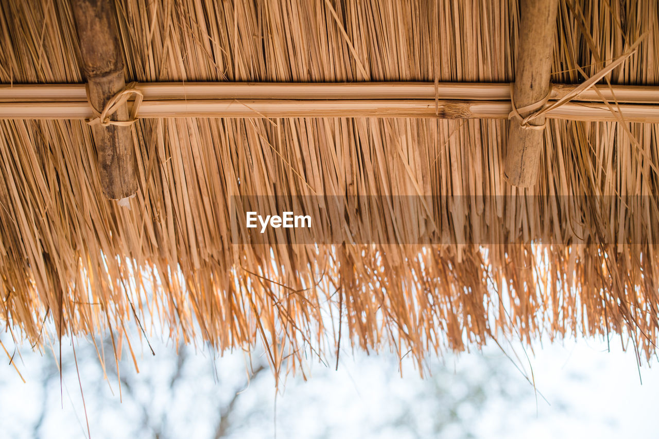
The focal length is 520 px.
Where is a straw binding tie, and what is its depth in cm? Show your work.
Location: (115, 106)
Edge pixels: (86, 121), (142, 94)
Apparent span = √((142 - 86)² + (121 - 94)²) = 62 px
Physical span ≈ 8.5 cm
Distance from the camera = focal length × physical span / apparent span = 520 × 8.5 / 62 = 71.3 cm
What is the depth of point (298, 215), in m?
0.85
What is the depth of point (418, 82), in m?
0.76
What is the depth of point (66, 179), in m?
0.83
